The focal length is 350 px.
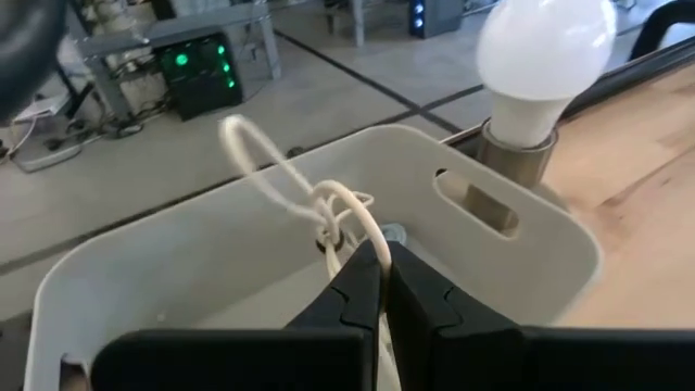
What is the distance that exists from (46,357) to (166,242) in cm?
6.3

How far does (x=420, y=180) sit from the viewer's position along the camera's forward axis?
217 millimetres

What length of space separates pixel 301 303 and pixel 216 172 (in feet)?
6.200

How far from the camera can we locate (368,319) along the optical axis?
0.201 ft

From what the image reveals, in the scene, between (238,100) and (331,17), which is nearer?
(238,100)

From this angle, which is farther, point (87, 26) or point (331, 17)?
point (331, 17)

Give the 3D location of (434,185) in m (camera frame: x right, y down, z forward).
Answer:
(0.051, -0.008, 0.210)

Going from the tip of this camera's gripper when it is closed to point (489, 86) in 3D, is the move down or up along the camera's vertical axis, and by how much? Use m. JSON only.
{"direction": "up", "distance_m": 0.075}

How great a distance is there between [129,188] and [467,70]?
2.422 metres

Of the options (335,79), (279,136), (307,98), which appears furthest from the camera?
(335,79)

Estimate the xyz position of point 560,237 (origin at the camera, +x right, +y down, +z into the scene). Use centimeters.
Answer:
(8.7, 1.6, 14.4)

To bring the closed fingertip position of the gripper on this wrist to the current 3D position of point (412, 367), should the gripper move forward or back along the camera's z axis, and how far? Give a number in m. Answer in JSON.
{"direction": "back", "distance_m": 0.036}

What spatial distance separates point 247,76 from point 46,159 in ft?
5.054

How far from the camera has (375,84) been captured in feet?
8.658

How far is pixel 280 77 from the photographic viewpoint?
9.640ft

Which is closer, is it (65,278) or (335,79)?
(65,278)

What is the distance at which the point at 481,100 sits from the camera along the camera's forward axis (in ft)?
7.442

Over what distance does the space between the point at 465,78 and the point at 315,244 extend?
2.648 metres

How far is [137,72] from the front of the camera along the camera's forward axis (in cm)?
245.6

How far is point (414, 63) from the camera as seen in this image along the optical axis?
9.467 ft

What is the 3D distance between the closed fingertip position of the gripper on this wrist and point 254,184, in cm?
9.7

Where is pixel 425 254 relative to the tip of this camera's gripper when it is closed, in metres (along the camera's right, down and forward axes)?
(0.040, 0.018, 0.127)

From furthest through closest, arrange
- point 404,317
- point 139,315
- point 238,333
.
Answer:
point 139,315
point 404,317
point 238,333

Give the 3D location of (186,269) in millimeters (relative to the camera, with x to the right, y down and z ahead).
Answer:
(-87, 38, 186)

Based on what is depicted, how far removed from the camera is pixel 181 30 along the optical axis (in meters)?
2.275

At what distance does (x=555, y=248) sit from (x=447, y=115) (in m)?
2.142

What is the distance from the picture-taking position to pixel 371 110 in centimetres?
232.9
